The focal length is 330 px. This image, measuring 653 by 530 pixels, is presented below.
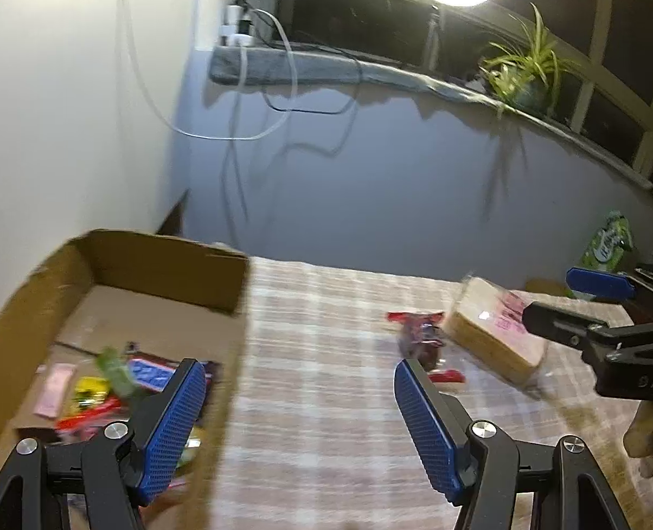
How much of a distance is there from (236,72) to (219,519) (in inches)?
26.22

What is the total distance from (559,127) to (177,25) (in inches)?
33.81

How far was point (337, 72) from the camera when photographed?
1.858 feet

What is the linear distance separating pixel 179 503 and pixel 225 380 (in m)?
0.085

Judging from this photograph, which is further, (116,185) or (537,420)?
(116,185)

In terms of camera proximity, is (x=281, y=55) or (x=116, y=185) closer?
(x=116, y=185)

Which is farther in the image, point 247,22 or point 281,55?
point 247,22

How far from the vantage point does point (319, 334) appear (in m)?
0.277

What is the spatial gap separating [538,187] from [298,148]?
598 millimetres

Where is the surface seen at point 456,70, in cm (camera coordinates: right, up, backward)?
(55.5, 81.1, -115.1)

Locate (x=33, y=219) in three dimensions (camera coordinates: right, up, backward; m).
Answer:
(-0.278, 0.048, -0.227)

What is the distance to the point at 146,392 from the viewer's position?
0.582ft

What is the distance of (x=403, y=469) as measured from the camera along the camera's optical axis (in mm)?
193

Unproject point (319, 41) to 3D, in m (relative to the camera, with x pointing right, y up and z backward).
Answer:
(-0.010, 0.913, -1.149)

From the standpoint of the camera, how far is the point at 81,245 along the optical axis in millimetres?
233

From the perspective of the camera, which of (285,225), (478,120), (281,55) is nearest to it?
(281,55)

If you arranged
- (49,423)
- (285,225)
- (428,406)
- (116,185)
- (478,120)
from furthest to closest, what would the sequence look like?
(285,225)
(478,120)
(116,185)
(49,423)
(428,406)

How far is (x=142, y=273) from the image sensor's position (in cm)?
25.8

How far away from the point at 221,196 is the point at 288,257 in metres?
0.223

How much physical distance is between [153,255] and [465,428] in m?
0.254

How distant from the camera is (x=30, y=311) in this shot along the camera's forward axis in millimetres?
177

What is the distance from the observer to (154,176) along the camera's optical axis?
510 mm

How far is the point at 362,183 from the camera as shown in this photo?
71.5 cm
